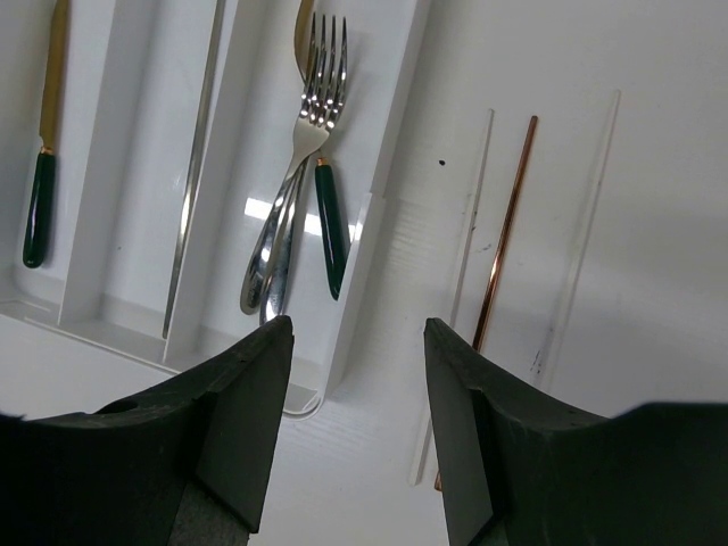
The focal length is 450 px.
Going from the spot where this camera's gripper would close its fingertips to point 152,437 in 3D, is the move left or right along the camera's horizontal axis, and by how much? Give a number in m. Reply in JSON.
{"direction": "left", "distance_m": 0.023}

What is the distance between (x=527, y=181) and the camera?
25.5 centimetres

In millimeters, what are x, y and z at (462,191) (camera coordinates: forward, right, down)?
(263, 52, -46)

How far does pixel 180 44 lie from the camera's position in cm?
28.9

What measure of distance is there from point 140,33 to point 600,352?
0.35m

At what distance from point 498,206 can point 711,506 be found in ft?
0.79

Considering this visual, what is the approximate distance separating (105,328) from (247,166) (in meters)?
0.15

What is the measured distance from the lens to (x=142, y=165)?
30.1 centimetres

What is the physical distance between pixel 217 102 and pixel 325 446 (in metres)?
0.22

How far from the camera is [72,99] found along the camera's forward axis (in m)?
0.31

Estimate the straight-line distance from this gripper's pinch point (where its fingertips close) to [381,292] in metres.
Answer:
0.13

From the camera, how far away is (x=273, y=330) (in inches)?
5.04

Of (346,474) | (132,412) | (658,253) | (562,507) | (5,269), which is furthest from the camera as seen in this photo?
(5,269)

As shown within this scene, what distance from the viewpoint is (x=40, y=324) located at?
285 mm

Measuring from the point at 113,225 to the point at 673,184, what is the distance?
0.35m

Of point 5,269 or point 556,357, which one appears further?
point 5,269

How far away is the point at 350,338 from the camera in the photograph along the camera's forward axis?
27.7 centimetres

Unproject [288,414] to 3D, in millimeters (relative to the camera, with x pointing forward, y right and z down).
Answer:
(251, -48, 82)

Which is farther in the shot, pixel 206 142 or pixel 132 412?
pixel 206 142

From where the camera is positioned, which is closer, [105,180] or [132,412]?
[132,412]

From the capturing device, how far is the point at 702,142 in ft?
0.77

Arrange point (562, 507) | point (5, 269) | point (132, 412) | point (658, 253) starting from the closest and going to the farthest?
point (562, 507) → point (132, 412) → point (658, 253) → point (5, 269)

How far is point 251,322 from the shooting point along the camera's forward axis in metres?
0.29

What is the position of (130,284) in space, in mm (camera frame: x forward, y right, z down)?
(308, -170, 11)

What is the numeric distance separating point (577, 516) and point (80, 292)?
0.33m

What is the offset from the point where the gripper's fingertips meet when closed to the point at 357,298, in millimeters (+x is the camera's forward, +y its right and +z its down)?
(117, -4, -2)

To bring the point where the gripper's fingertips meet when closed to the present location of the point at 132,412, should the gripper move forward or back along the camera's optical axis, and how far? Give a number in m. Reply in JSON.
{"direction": "back", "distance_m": 0.079}
